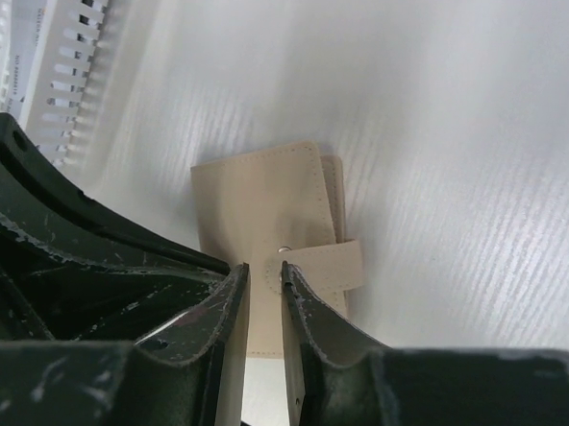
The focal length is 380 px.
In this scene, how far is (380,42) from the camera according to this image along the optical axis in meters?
0.171

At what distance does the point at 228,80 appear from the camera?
0.653 feet

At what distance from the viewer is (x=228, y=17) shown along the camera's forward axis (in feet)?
0.642

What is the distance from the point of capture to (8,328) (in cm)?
11.7

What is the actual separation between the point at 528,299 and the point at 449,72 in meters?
0.103

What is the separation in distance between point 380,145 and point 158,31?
140 mm

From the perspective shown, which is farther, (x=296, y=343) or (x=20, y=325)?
(x=20, y=325)

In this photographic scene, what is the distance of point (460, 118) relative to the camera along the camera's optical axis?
0.163 metres

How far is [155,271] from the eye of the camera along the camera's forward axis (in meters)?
0.154

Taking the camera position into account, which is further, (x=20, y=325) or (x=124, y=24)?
(x=124, y=24)

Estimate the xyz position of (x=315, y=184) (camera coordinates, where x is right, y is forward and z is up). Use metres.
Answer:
(0.014, 0.176, 0.013)

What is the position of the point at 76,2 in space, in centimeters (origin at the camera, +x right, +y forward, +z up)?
(-11.0, 19.7, 11.2)

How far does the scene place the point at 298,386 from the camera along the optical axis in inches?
2.75

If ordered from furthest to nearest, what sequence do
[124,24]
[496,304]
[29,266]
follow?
1. [124,24]
2. [496,304]
3. [29,266]

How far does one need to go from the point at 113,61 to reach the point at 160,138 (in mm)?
57

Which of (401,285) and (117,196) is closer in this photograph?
(401,285)

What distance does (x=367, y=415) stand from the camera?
0.037 meters

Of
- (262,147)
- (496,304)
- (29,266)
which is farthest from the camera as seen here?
(262,147)

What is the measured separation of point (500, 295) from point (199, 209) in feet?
0.487

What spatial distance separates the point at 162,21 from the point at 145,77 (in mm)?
32

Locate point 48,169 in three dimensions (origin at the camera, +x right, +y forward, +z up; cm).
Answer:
(-8.7, 13.6, 1.6)

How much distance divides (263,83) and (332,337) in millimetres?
147

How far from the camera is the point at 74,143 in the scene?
0.240 meters
